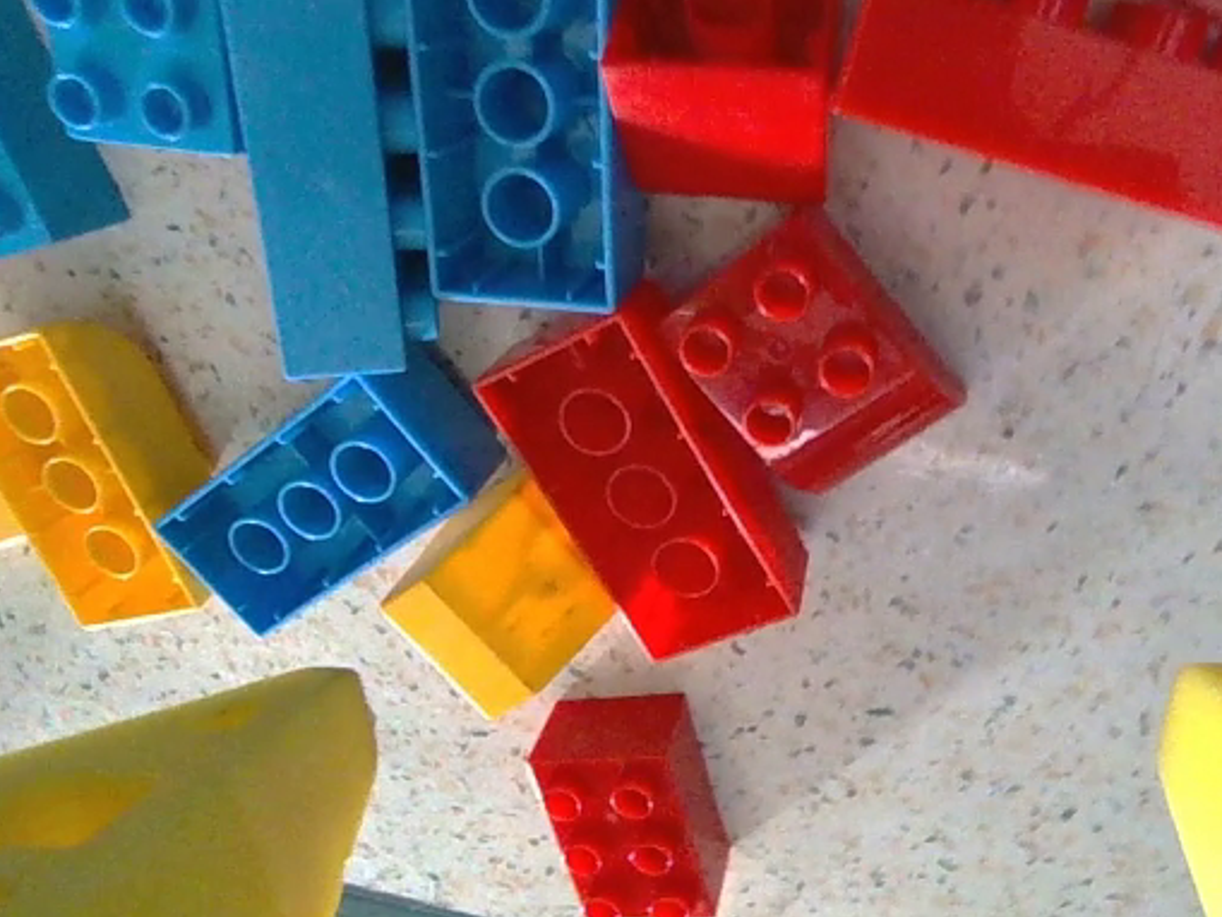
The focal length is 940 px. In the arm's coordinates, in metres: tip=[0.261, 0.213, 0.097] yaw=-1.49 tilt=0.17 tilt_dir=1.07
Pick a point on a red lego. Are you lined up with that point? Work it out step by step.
Red lego: at (723, 42)
Spot straight below the gripper: (822, 421)
Offset right in the picture ≈ -0.015 m
Offset up in the picture ≈ 0.061 m
Picture right, in the arm's axes = (cos(yaw), sin(yaw)) = (cos(-1.49), sin(-1.49)) = (0.081, -0.997)
Picture up, in the arm's axes = (-sin(yaw), cos(yaw)) = (0.997, 0.081)
Move = offset right × picture right + offset up × picture up = -0.015 × (0.081, -0.997) + 0.061 × (0.997, 0.081) = (0.060, 0.020) m
Goal = tip + move = (0.261, 0.213) + (0.060, 0.020) = (0.321, 0.233) m
Distance to move = √(0.060² + 0.020²) = 0.063 m
Lined up (within 0.02 m)? 0.063 ≥ 0.02, so no
